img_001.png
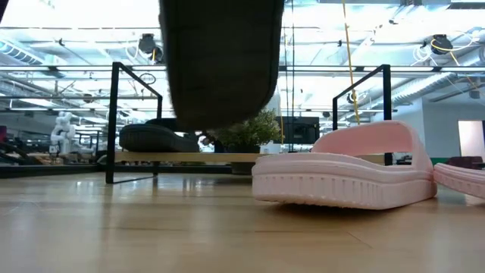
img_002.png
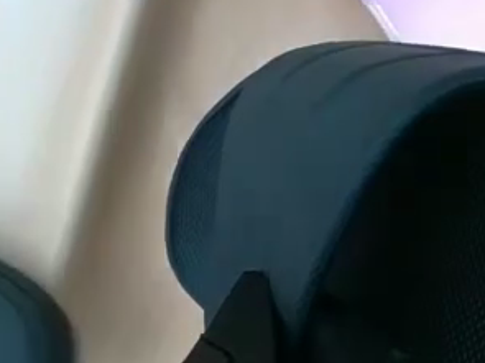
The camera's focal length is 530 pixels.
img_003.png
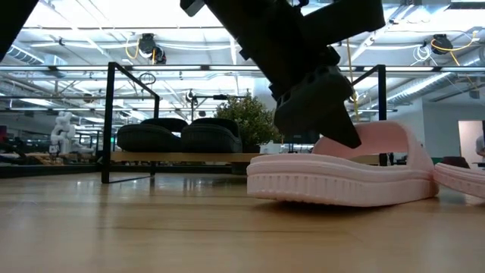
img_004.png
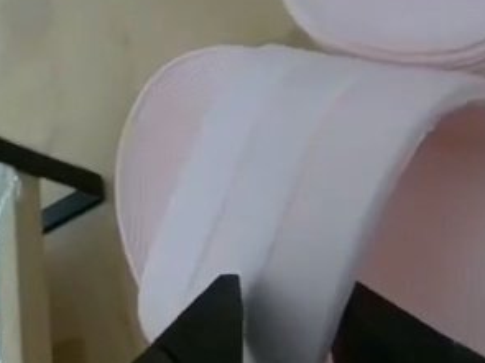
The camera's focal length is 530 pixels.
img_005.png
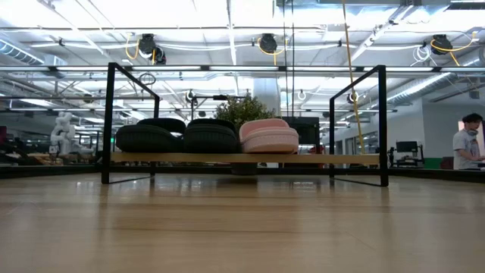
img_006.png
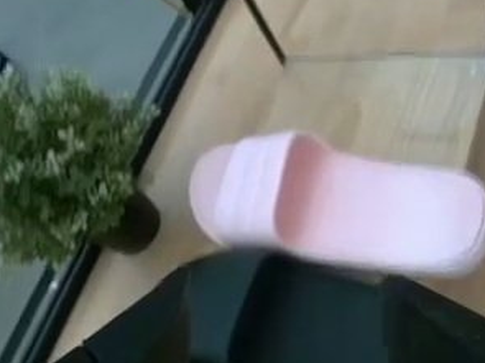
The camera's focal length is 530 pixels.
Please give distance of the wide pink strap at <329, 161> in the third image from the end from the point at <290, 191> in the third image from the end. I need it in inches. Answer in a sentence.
The direct distance between the wide pink strap at <329, 161> in the third image from the end and the point at <290, 191> in the third image from the end works out to 0.4 inches.
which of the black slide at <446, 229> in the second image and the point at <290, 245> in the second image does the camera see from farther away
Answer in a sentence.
Comparing how far the black slide at <446, 229> in the second image and the point at <290, 245> in the second image are from the camera, the farther is the black slide at <446, 229> in the second image.
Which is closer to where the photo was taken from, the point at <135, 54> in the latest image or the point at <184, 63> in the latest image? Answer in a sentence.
The nearer to the camera, of the point at <135, 54> in the latest image and the point at <184, 63> in the latest image, is the point at <184, 63> in the latest image.
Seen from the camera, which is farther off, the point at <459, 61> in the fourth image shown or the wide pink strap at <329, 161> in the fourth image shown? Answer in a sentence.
Ranking the point at <459, 61> in the fourth image shown and the wide pink strap at <329, 161> in the fourth image shown by depth, the farther comes out as the point at <459, 61> in the fourth image shown.
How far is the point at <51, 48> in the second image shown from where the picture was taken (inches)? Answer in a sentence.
From where the picture was taken, the point at <51, 48> in the second image shown is about 12.4 inches away.
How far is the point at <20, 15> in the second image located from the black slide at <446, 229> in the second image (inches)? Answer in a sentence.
The segment joining the point at <20, 15> in the second image and the black slide at <446, 229> in the second image has a length of 11.3 inches.
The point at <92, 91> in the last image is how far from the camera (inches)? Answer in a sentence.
The point at <92, 91> in the last image lies at roughly 19.2 inches from the camera.
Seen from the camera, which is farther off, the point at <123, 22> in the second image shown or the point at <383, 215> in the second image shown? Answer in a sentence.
As for the point at <123, 22> in the second image shown and the point at <383, 215> in the second image shown, the farther away is the point at <123, 22> in the second image shown.
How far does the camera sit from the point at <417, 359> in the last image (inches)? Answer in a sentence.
The point at <417, 359> in the last image lies at roughly 3.4 inches from the camera.
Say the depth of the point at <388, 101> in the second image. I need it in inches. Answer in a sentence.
The depth of the point at <388, 101> in the second image is 3.5 inches.
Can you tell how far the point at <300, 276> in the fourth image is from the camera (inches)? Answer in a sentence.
The point at <300, 276> in the fourth image has a depth from the camera of 3.7 inches.
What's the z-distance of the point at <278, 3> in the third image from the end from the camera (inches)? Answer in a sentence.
The camera sees the point at <278, 3> in the third image from the end at a depth of 8.2 inches.
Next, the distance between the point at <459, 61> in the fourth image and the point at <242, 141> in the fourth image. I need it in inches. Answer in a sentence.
The Euclidean distance from the point at <459, 61> in the fourth image to the point at <242, 141> in the fourth image measures 3.3 inches.
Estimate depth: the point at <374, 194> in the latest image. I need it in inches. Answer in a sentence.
Looking through the camera, the point at <374, 194> in the latest image is about 15.5 inches away.
